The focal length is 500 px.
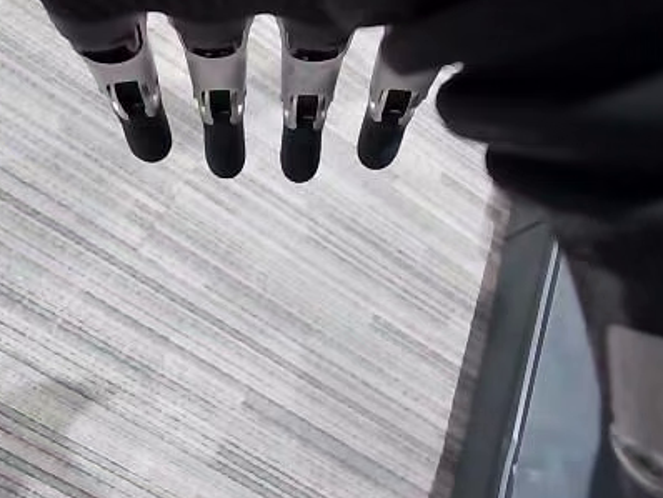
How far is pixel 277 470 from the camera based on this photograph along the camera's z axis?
0.549 m

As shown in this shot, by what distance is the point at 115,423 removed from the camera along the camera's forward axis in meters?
0.496

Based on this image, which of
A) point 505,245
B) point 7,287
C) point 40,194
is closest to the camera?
point 7,287

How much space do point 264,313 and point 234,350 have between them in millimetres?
65

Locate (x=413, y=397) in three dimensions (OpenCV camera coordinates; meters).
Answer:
(0.109, 0.197, 0.675)

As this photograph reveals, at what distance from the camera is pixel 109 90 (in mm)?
137

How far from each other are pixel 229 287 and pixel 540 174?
57.7cm

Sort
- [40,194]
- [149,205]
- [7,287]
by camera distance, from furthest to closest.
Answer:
1. [149,205]
2. [40,194]
3. [7,287]

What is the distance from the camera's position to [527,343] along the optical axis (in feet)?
2.049

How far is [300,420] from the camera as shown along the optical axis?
58.8cm

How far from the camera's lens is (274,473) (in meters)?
0.545

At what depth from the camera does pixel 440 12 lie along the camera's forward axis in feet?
0.211

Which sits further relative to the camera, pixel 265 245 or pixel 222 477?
pixel 265 245

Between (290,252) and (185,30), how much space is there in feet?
1.885

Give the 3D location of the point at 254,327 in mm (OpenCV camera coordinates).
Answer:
(-95, 97, 616)

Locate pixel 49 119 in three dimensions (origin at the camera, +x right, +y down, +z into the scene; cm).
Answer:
(-34.9, -16.0, 61.6)

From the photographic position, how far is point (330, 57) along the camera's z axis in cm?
14.1

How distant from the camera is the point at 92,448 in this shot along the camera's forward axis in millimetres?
477

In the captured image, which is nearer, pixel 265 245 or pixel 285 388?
pixel 285 388

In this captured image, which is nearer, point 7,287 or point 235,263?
point 7,287

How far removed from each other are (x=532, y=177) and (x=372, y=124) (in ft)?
0.304

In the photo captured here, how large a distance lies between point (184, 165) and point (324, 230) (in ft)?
0.698

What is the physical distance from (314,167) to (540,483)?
49.3cm
